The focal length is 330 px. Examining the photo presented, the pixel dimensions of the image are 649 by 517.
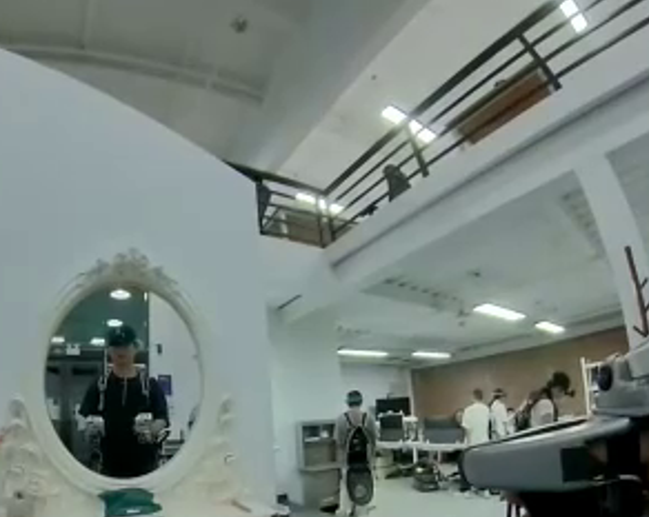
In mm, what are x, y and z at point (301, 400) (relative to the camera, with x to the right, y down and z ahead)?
(-240, 1829, 4156)

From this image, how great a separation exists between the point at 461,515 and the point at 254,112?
5.564m

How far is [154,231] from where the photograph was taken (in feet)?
3.333

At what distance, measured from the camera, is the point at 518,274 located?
4275 mm

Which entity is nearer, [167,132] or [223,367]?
[223,367]

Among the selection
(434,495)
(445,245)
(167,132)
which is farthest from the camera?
(434,495)

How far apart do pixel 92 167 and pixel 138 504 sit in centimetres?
107.7

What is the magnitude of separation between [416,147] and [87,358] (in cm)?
347.5

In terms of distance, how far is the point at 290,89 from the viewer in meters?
4.425

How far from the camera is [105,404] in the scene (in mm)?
717

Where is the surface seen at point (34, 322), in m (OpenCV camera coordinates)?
(-0.746, 0.122, 0.659)

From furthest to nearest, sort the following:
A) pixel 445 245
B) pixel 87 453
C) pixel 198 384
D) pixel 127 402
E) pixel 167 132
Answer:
pixel 445 245 → pixel 167 132 → pixel 198 384 → pixel 127 402 → pixel 87 453

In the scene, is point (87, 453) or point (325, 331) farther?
point (325, 331)

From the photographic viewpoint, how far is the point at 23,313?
2.134 feet

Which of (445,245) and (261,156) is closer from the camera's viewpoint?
(445,245)

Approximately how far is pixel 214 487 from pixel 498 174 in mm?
3005

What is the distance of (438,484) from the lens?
4530 millimetres

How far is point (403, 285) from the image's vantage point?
438.9 centimetres

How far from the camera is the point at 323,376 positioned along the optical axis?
4511 mm

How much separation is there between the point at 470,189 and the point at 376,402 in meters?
3.522

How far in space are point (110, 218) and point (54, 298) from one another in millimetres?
324

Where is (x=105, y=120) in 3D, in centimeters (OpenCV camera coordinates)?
(-76.9, -57.9, 112.3)

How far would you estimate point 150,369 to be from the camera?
0.847 meters
